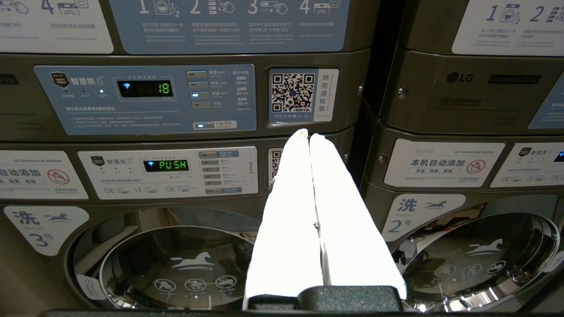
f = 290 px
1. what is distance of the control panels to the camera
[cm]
39.3 cm
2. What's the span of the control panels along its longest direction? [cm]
27.9 cm
